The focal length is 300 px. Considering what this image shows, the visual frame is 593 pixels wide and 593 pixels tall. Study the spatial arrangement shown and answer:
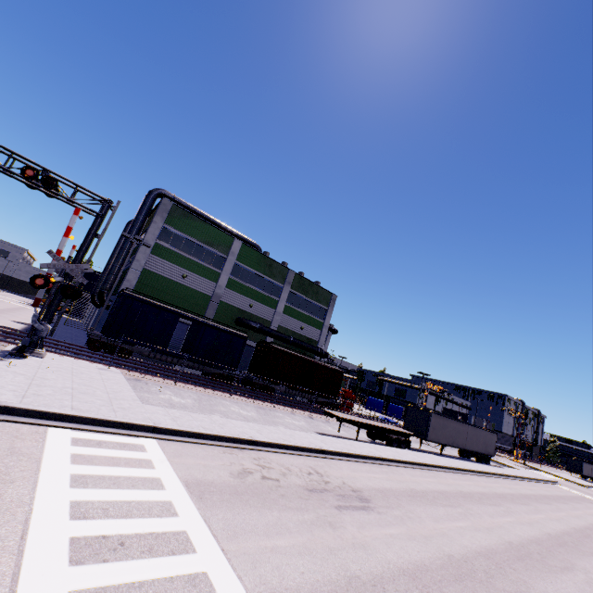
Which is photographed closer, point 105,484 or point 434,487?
point 105,484

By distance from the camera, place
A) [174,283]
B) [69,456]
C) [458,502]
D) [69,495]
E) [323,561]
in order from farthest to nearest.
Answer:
1. [174,283]
2. [458,502]
3. [69,456]
4. [323,561]
5. [69,495]

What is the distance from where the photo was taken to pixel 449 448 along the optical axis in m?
39.4

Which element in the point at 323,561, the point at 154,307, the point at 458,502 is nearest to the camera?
the point at 323,561

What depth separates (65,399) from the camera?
9.78 m

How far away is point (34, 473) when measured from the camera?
582cm

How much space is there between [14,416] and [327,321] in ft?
115

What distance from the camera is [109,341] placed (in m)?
21.6

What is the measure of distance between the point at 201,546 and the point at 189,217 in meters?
29.3

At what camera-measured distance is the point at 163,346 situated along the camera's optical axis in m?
23.6

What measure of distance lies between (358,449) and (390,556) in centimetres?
1068

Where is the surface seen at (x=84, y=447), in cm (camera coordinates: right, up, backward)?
(-535, -383, -750)

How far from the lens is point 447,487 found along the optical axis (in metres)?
16.0

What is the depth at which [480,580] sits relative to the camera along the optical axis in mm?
7164

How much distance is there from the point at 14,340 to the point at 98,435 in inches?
545

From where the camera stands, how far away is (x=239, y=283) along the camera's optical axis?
33312 millimetres

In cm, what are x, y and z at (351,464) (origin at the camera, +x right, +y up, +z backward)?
(268, -818, -1441)

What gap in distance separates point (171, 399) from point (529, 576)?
53.4 feet

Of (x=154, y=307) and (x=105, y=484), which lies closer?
(x=105, y=484)

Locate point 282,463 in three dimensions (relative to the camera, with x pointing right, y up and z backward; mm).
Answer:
(-543, -6319, -11203)

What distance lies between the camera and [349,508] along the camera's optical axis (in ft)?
29.6

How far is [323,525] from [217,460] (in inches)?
150

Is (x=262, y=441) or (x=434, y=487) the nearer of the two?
(x=262, y=441)
